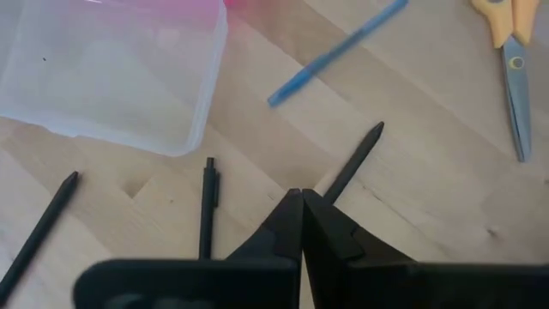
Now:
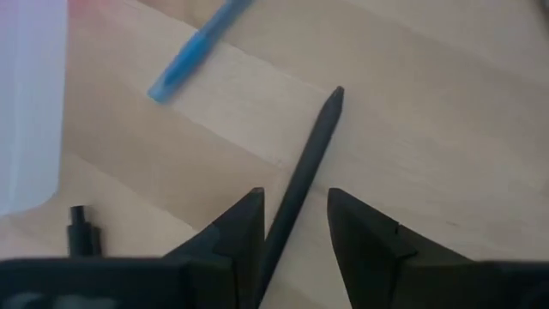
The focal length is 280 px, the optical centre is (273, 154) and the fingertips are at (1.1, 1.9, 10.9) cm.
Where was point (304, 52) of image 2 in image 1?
[364, 96]
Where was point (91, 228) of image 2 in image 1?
[216, 173]
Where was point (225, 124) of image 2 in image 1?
[308, 128]
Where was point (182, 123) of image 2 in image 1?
[283, 122]
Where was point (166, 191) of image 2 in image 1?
[265, 160]
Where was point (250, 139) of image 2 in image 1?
[322, 140]
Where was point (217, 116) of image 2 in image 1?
[305, 122]
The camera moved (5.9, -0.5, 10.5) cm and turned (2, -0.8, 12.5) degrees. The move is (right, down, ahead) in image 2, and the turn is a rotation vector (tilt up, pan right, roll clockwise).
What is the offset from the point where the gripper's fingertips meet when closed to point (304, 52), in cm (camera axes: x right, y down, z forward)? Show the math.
In image 1: (364, 96)
Lens distortion: small
With the camera's turn undone = (364, 96) rotated by (-2, 0.8, -12.5) degrees = (354, 87)
Shift in x = 354 − 304 = 50 px
Pixels from centre = 354 − 273 = 81 px
Depth = (focal length × move right − pixels from centre × move ahead) ÷ shift = (280 × 5.9 − 81 × 10.5) ÷ 50 = (1652 − 850.5) ÷ 50 = 801.5 ÷ 50 = 16.0 cm
Right of the camera = (x − centre x) × depth ÷ focal length = (304 − 273) × 16.0 ÷ 280 = 1.8 cm
Down from the camera = (y − centre y) × depth ÷ focal length = (52 − 154) × 16.0 ÷ 280 = -5.8 cm
From the fingertips = (right, down, depth) − fingertips = (1.8, -5.8, 16.0) − (1.1, 1.9, 10.9) = (0.7, -7.7, 5.1) cm
Between the fingers? no
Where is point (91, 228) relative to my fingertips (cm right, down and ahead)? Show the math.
In image 1: (216, 173)
Lens distortion: small
With the camera's turn undone = (216, 173) rotated by (-2, 0.8, -12.5) degrees = (226, 194)
Shift in x = 226 − 91 = 135 px
Pixels from centre = 226 − 273 = -47 px
Depth = (focal length × move right − pixels from centre × move ahead) ÷ shift = (280 × 5.9 − (-47) × 10.5) ÷ 135 = (1652 − (-493.5)) ÷ 135 = 2145.5 ÷ 135 = 15.9 cm
Right of the camera ≈ -10.5 cm
Down from the camera ≈ 4.3 cm
From the fingertips = (right, down, depth) − fingertips = (-10.5, 4.3, 15.9) − (1.1, 1.9, 10.9) = (-11.6, 2.4, 5.0) cm
Between the fingers? no
